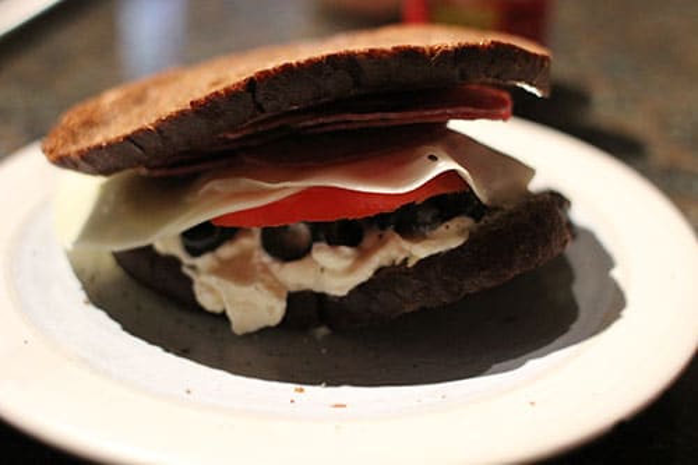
Prompt: Depth estimate for the top bread slice seen at (x=281, y=88), please. Tell me briefly.
Response: Around 33.6 cm.

Prompt: Is the red tomato slice seen at (x=335, y=203) at less than 70 cm from the camera? (yes/no)
Response: yes

Prompt: the depth at the bottom bread slice seen at (x=404, y=284)? Tell me briefly.
Response: 35.4 cm, roughly.

Prompt: Tell me how far it is between the sandwich seen at (x=314, y=176) and the white cheese slice seen at (x=265, y=182). Tell me briefly.
Response: I'd say 1.3 cm.

Prompt: distance from camera to the sandwich seen at (x=314, y=176)? Tell me briefly.
Response: About 35.3 cm from the camera.

Prompt: Depth of the white cheese slice seen at (x=265, y=182) from the viewer? Tell me briefly.
Response: 35.6 cm from the camera.

